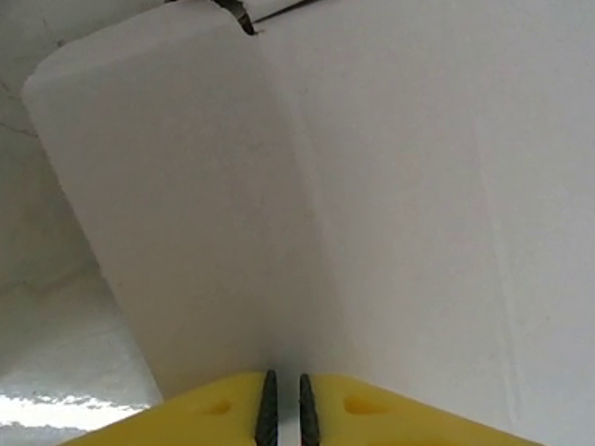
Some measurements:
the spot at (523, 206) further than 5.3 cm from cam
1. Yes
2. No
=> 1
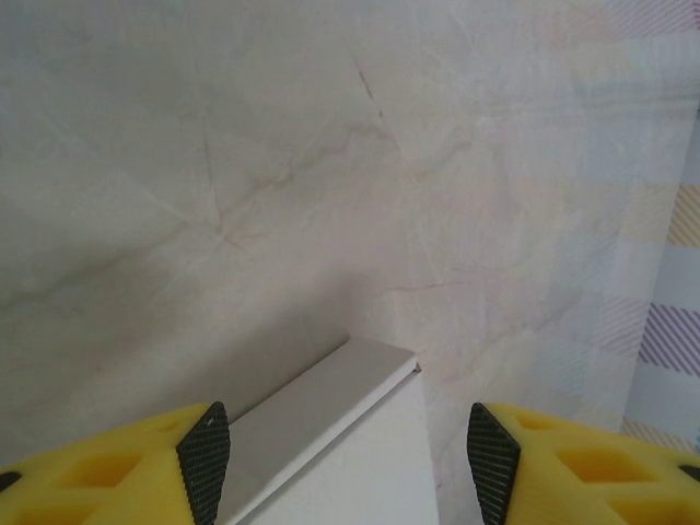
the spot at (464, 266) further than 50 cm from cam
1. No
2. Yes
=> 1
